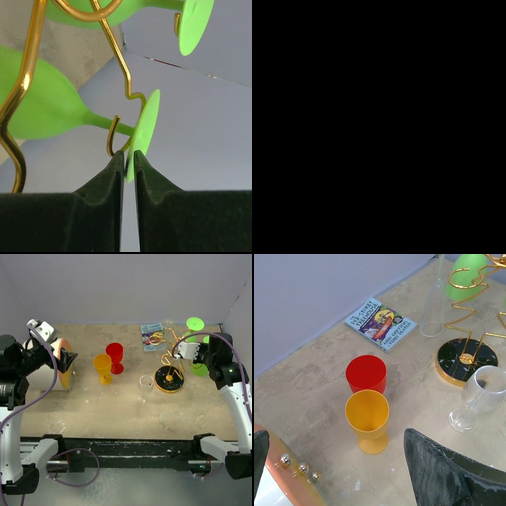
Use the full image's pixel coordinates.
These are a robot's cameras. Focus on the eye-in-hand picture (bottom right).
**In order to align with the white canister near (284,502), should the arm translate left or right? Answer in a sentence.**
The lateral correction needed for the white canister near (284,502) is to the left.

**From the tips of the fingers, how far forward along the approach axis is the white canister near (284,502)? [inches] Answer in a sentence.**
The along-axis distance from the fingertips to the white canister near (284,502) works out to 0.4 inches.

